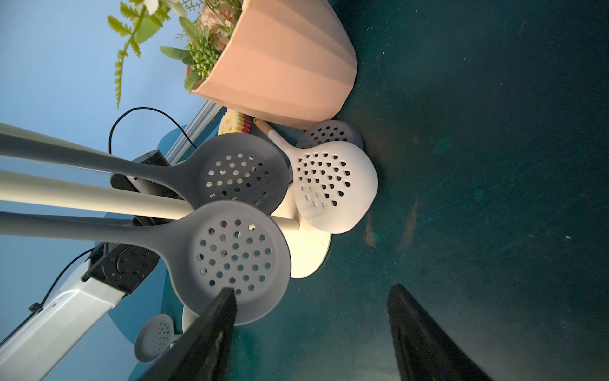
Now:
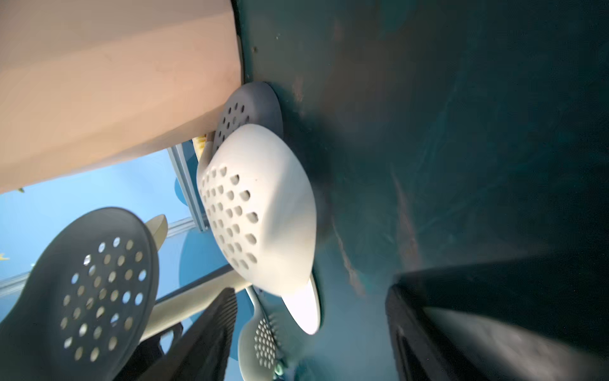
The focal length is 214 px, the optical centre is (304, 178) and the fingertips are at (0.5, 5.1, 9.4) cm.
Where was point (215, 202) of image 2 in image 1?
[318, 168]
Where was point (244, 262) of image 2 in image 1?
[325, 204]
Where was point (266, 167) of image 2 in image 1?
[363, 170]
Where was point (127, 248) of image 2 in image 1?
[258, 164]
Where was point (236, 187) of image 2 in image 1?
[342, 167]
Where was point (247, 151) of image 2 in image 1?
[352, 155]
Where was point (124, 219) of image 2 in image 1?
[264, 148]
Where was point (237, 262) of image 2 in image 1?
[318, 203]
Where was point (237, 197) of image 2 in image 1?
[340, 172]
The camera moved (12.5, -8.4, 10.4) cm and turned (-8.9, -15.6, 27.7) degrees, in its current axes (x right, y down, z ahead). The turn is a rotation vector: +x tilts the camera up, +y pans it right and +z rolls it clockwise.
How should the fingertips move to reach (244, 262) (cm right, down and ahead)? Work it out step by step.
In image 1: (325, 204)
Lens distortion: small
With the camera's turn undone = (325, 204) rotated by (8.9, 15.6, -27.7) degrees = (387, 144)
Parallax in x = 387 − 244 = 143 px
Pixels from centre = 387 − 304 = 83 px
Depth = (focal length × move right − pixels from centre × move ahead) / parallax = (214 × 12.5 − 83 × 10.4) / 143 = (2675 − 863.2) / 143 = 1811.8 / 143 = 12.7 cm
Right of the camera ≈ -3.6 cm
Down from the camera ≈ 4.6 cm
Offset = (right, down, depth) − fingertips = (-3.6, 4.6, 12.7) − (0.5, 5.1, 9.4) = (-4.1, -0.5, 3.3) cm
Would closing now pinch that exact spot? no
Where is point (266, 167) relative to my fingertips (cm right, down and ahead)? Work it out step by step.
In image 1: (363, 170)
Lens distortion: small
With the camera's turn undone = (363, 170) rotated by (8.9, 15.6, -27.7) degrees = (412, 88)
Parallax in x = 412 − 266 = 146 px
Pixels from centre = 412 − 304 = 108 px
Depth = (focal length × move right − pixels from centre × move ahead) / parallax = (214 × 12.5 − 108 × 10.4) / 146 = (2675 − 1123.2) / 146 = 1551.8 / 146 = 10.6 cm
Right of the camera = (x − centre x) × depth / focal length = (266 − 304) × 10.6 / 214 = -1.9 cm
Down from the camera = (y − centre y) × depth / focal length = (167 − 178) × 10.6 / 214 = -0.5 cm
Offset = (right, down, depth) − fingertips = (-1.9, -0.5, 10.6) − (0.5, 5.1, 9.4) = (-2.4, -5.6, 1.2) cm
Would closing now pinch that exact spot? no
